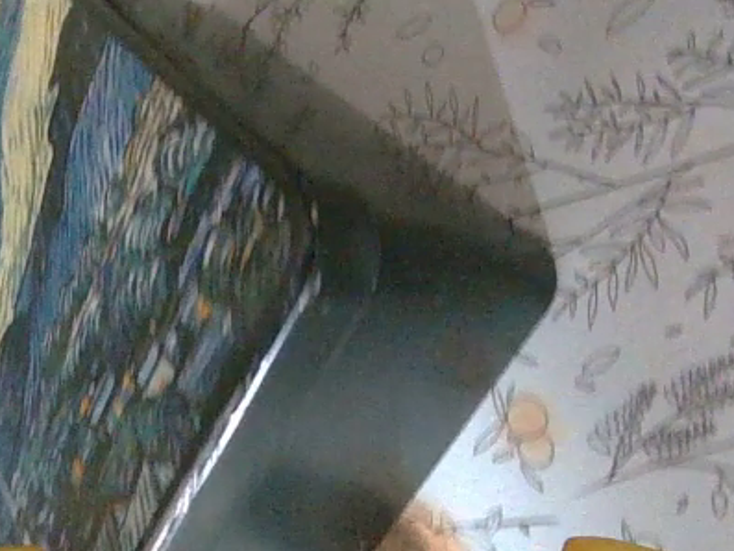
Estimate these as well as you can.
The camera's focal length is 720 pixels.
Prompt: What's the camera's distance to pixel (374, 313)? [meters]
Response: Around 0.120 meters.

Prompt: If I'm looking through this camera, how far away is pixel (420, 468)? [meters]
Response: It's about 0.180 meters away.

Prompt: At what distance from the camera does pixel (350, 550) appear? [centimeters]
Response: Looks like 18.4 centimeters.

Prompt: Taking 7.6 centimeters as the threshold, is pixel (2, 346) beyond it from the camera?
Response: Yes.

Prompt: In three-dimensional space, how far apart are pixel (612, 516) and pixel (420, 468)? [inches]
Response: Around 1.8 inches, point to point.

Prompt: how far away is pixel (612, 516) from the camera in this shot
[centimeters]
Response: Roughly 15.9 centimeters.

